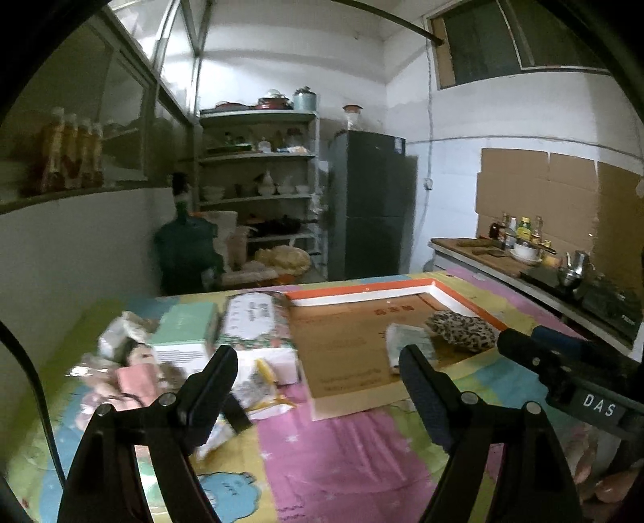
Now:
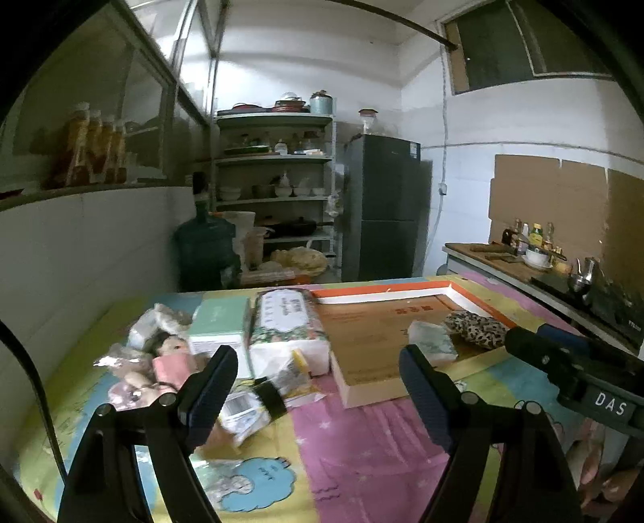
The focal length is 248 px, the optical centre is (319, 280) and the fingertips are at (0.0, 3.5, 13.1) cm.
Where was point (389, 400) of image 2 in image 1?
[363, 411]
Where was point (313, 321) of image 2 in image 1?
[279, 327]
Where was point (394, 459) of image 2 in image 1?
[365, 477]
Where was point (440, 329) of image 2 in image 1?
[420, 332]
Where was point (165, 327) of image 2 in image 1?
[132, 336]
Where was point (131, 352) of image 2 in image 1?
[101, 361]
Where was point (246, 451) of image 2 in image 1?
[209, 465]
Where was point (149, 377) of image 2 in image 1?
[117, 387]
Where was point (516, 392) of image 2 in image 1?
[504, 398]
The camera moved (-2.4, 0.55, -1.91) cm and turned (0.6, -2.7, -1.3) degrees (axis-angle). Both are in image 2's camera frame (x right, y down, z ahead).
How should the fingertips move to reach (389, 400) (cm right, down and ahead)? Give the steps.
In image 1: (363, 411)
Lens distortion: too large to triangulate
Depth ≈ 22.8 cm
Right of the camera ≈ 7.3 cm
Down from the camera ≈ 12.4 cm
Offset = (right, down, depth) - fingertips = (7.3, 12.4, 22.8) - (0.0, 3.5, 13.1) = (7.3, 8.9, 9.7) cm
Between the fingers? no
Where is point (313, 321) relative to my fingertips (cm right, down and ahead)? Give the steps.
In image 1: (279, 327)
Lens distortion: small
Corrected for the turn = (279, 327) rotated by (-0.6, 2.7, 1.3) degrees = (290, 329)
Parallax in x = 290 - 313 = -23 px
Pixels from centre = 290 - 319 = -29 px
Depth = (focal length · move right - pixels from centre · move ahead) / parallax = (248 · (-2.4) - (-29) · (-1.91)) / (-23) = (-595.2 - 55.39) / (-23) = -650.59 / (-23) = 28.3 cm
Right of the camera = (x - centre x) · depth / focal length = (313 - 319) · 28.3 / 248 = -0.7 cm
Down from the camera = (y - centre y) · depth / focal length = (321 - 280) · 28.3 / 248 = 4.7 cm
Offset = (right, down, depth) - fingertips = (-0.7, 4.7, 28.3) - (0.0, 3.5, 13.1) = (-0.7, 1.2, 15.2) cm
Between the fingers? no
